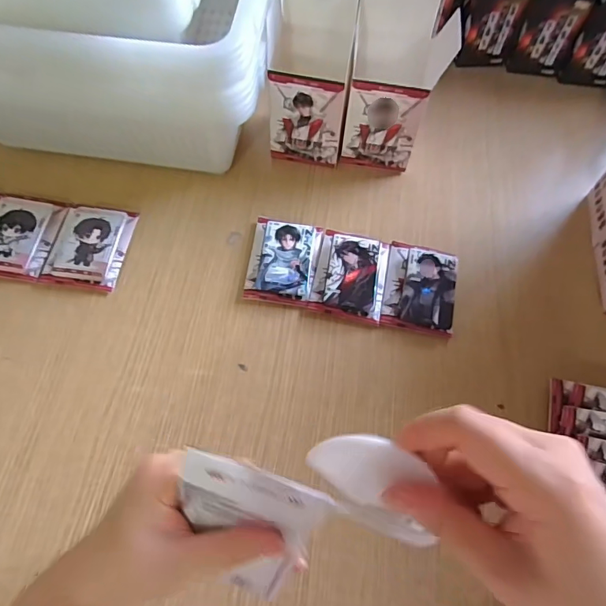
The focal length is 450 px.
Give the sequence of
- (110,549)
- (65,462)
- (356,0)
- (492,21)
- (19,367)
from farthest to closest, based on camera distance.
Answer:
(492,21)
(356,0)
(19,367)
(65,462)
(110,549)

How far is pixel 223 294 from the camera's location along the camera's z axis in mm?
466

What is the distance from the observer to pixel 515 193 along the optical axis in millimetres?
556

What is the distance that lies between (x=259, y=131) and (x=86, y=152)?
0.672 ft

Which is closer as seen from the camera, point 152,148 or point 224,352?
point 224,352

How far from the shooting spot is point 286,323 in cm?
45.1

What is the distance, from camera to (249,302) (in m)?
0.46

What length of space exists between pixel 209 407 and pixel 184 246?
18.5cm

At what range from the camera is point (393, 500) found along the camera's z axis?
185mm

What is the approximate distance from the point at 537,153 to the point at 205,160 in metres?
0.43

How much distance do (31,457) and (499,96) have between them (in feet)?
2.36

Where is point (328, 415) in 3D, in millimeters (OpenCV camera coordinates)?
(24, 104, 403)

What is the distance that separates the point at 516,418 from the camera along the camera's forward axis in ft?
1.34

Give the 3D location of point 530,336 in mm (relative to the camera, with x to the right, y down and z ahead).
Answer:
(234, 35, 451)

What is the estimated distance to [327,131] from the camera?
0.52m

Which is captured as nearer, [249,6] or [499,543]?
[499,543]

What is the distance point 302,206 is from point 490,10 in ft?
1.25

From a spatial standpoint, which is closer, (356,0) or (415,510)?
(415,510)

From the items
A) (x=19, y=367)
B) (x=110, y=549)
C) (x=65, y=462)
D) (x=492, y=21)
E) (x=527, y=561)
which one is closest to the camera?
(x=527, y=561)

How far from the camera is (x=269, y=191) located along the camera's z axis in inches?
21.37

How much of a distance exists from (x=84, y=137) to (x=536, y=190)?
1.771 feet

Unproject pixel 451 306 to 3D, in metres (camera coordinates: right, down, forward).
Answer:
(0.150, 0.005, 0.449)

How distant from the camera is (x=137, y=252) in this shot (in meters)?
0.49
